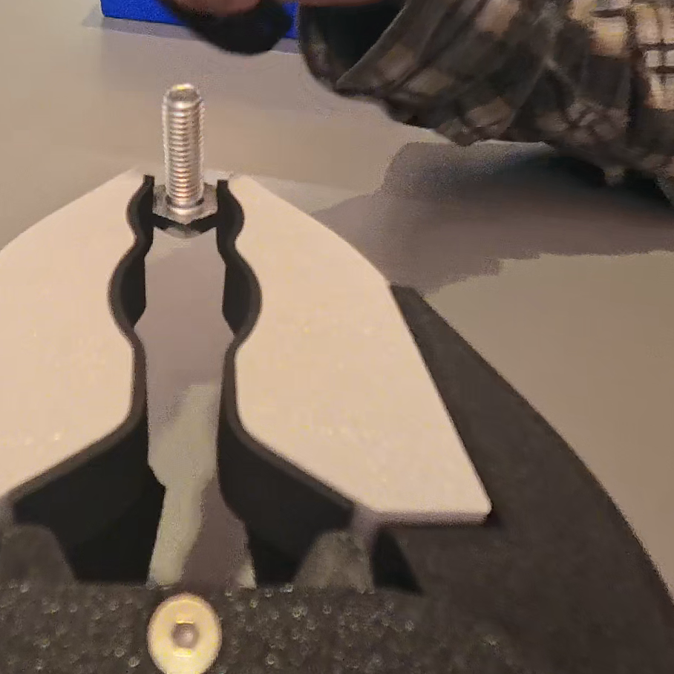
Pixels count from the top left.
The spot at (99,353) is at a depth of 8 centimetres.
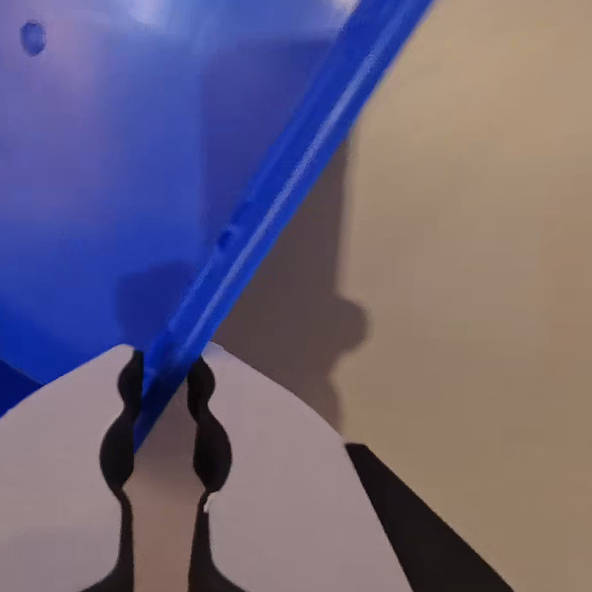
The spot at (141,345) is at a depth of 22 centimetres.
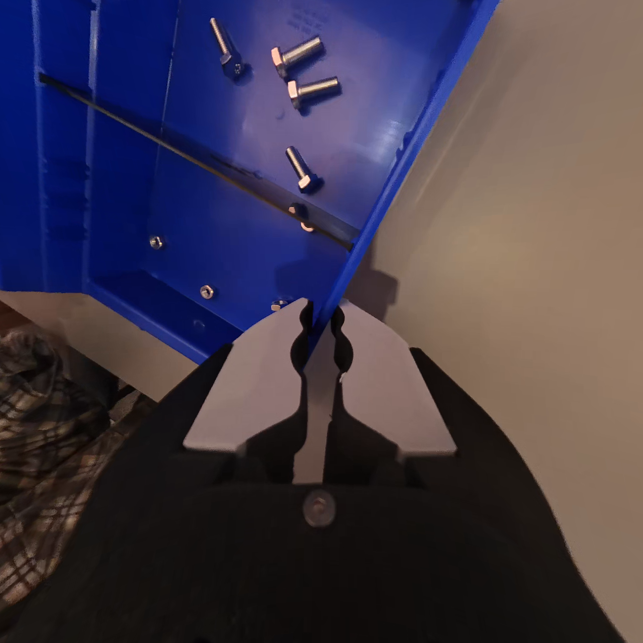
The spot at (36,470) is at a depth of 40 centimetres.
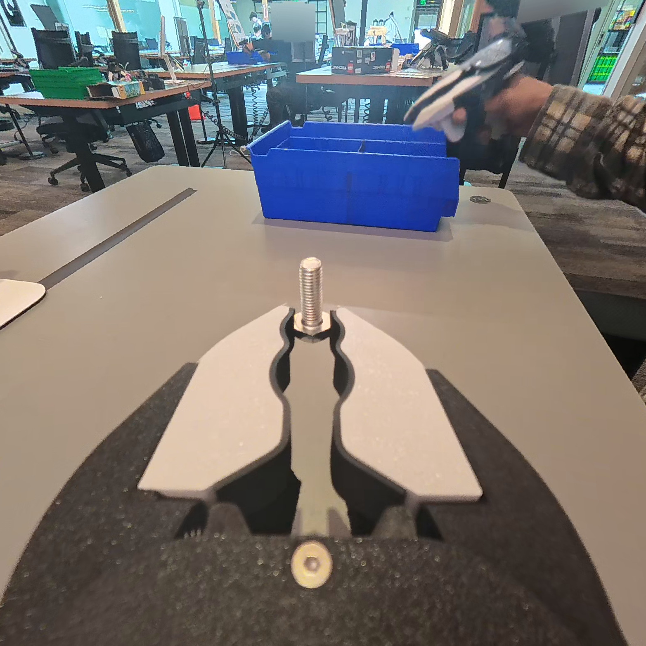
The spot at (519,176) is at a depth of 318 centimetres.
